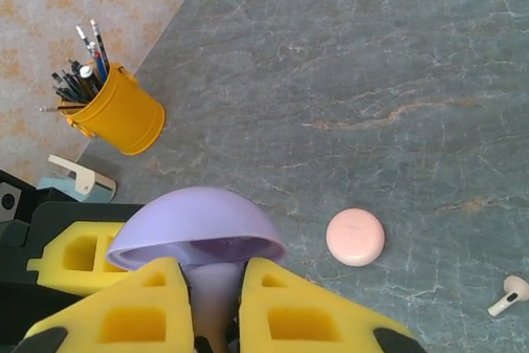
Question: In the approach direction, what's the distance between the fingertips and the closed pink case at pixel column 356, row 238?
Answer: 20.3 cm ahead.

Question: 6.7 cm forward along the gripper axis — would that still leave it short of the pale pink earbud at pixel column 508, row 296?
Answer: yep

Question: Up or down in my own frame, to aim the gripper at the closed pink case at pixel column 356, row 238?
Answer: It's down in the gripper's frame.

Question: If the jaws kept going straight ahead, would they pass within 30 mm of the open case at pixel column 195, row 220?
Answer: yep

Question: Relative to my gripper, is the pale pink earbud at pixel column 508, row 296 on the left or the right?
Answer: That's right.

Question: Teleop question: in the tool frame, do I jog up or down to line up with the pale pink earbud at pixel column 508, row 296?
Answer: Move the gripper down.

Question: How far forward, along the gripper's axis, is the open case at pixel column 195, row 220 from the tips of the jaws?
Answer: That'd be 0.6 cm.

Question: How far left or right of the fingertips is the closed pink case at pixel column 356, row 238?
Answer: Close to 11.7 cm to the right.

